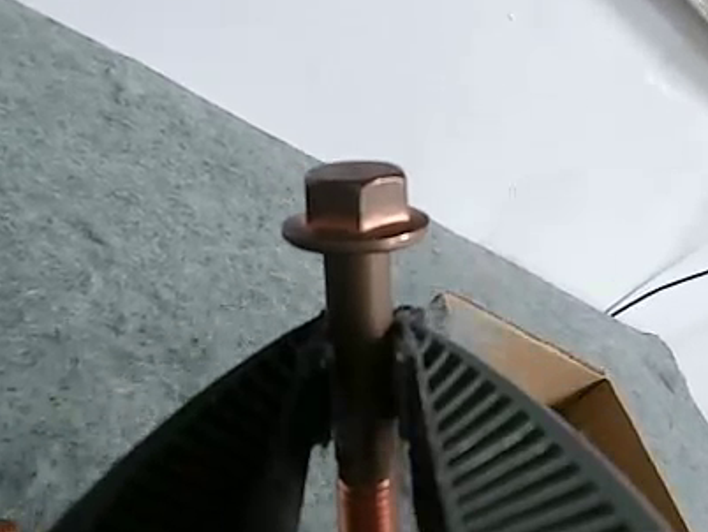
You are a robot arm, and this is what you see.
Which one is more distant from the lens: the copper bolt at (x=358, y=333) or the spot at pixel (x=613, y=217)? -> spot at pixel (x=613, y=217)
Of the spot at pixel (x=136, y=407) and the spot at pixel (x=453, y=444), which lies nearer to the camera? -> spot at pixel (x=453, y=444)
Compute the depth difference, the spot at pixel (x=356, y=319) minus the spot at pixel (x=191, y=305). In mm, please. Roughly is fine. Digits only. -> -230
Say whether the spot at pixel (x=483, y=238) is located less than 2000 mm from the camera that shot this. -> yes
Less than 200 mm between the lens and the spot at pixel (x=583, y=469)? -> yes
